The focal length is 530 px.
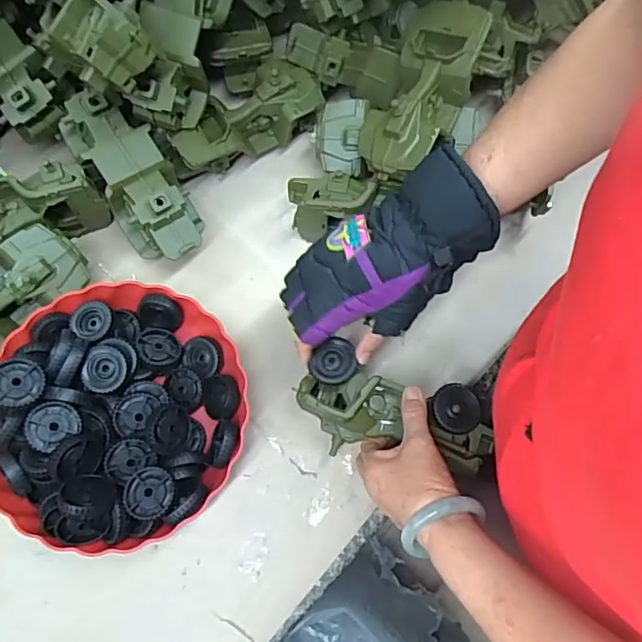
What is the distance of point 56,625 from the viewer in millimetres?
486

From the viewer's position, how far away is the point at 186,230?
0.548 metres

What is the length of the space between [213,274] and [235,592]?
0.320 meters

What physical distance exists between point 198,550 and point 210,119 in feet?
1.489

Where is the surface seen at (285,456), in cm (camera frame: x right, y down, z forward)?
(-3.6, 13.5, 52.9)

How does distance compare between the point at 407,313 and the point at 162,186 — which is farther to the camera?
the point at 162,186

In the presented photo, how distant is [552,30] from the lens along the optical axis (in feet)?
1.911

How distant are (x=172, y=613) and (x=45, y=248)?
366 mm

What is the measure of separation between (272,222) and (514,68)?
1.060 feet

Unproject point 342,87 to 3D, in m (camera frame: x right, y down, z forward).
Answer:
(0.024, -0.265, 0.604)

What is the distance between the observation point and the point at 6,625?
0.487 metres

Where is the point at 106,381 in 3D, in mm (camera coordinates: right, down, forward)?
(-197, 55, 490)

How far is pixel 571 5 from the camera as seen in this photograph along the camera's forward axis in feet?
1.859

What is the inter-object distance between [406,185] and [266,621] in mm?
405

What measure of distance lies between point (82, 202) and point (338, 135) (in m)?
0.277

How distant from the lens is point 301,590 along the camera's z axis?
496mm

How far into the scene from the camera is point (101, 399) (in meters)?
0.494

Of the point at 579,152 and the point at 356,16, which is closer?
the point at 579,152

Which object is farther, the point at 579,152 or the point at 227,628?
the point at 227,628

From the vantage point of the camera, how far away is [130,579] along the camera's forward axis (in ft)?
1.629

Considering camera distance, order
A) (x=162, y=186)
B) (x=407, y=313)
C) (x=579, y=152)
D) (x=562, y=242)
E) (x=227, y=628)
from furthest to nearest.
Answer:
(x=562, y=242) > (x=162, y=186) > (x=227, y=628) > (x=407, y=313) > (x=579, y=152)

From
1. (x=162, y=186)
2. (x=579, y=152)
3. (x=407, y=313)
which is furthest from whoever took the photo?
(x=162, y=186)

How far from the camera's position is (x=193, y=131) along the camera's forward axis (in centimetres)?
56.1
